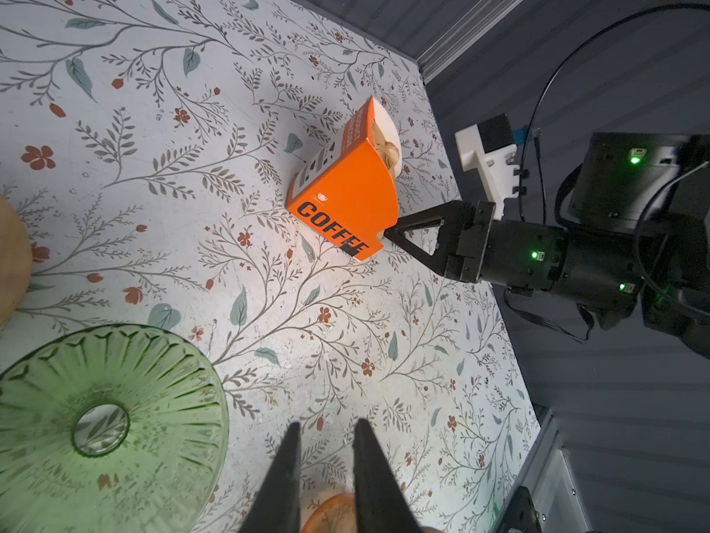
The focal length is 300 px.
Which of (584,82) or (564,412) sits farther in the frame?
(564,412)

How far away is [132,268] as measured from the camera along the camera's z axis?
0.647ft

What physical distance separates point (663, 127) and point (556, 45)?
208mm

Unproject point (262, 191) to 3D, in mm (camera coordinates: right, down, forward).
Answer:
(-93, -70, 291)

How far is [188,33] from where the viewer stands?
27.5 centimetres

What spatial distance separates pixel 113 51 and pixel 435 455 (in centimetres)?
49.4

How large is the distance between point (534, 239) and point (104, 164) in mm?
340

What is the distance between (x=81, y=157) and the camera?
0.192m

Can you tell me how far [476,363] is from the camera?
488 millimetres

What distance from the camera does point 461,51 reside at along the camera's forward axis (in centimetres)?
64.5

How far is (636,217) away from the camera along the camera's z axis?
228 millimetres

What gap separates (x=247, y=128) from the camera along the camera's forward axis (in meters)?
0.297

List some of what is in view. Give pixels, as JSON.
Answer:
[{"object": "green glass dish", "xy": [77, 424]}]

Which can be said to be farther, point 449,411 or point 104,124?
point 449,411

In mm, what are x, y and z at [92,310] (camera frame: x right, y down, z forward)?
(-169, 26, 176)

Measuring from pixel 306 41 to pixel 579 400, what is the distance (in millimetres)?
743

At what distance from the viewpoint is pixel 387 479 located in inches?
2.76
